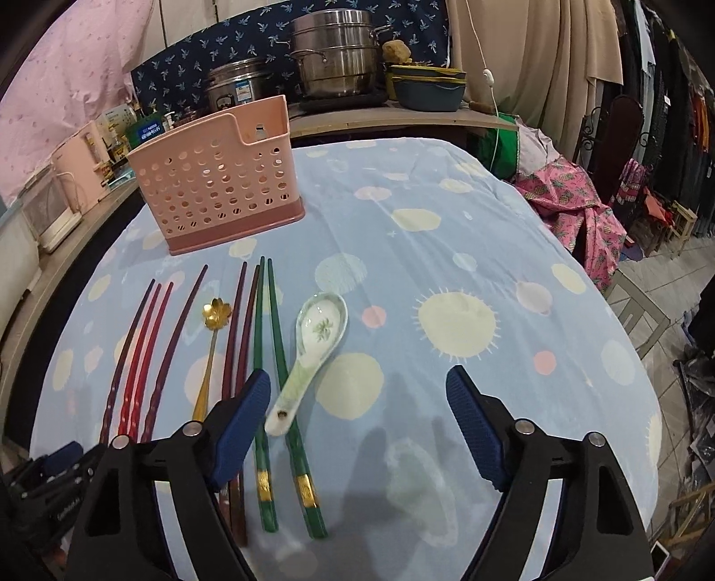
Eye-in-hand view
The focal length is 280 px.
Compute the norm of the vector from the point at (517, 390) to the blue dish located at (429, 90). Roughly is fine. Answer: Close to 31 in.
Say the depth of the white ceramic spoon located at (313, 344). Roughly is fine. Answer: That's 8 in.
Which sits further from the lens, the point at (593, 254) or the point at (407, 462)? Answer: The point at (593, 254) is further.
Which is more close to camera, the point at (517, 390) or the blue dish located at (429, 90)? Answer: The point at (517, 390) is the nearer one.
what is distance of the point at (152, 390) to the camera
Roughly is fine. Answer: It's about 7 in away.
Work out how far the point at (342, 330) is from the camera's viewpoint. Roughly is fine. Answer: About 8 in.
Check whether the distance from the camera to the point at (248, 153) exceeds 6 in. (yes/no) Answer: yes
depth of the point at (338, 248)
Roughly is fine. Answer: The camera is 11 in from the point at (338, 248).
